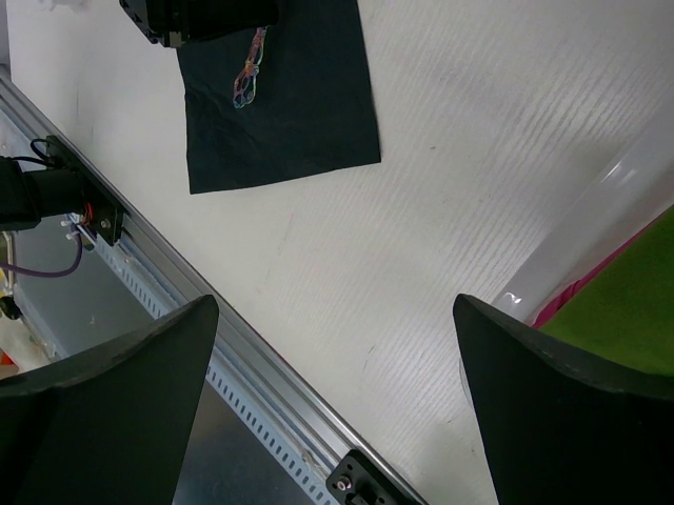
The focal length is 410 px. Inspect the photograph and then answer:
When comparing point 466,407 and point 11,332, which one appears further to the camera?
point 11,332

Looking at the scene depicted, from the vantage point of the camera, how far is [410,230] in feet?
0.978

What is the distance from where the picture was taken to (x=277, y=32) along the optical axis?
0.317m

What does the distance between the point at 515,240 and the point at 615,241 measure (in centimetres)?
11.1

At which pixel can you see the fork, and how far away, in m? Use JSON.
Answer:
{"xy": [250, 77], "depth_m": 0.344}

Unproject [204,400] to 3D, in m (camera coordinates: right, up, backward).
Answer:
(-0.175, -0.187, -0.536)

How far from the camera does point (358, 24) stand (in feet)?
0.912

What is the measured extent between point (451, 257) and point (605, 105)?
0.123 meters

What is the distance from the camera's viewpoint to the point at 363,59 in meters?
0.282

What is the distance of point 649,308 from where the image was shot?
0.439ft

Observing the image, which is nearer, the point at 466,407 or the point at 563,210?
the point at 563,210

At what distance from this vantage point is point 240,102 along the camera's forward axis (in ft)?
1.172

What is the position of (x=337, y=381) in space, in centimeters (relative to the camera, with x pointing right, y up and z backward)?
(-0.1, -11.6, -38.6)

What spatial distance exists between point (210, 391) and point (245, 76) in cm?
37.8

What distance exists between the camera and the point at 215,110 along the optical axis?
376mm

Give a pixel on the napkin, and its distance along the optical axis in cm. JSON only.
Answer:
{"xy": [285, 117], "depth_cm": 33.4}

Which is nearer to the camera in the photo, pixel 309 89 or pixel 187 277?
pixel 309 89

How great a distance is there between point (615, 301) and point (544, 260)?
2.6 centimetres

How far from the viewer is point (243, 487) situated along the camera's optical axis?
53.4 cm
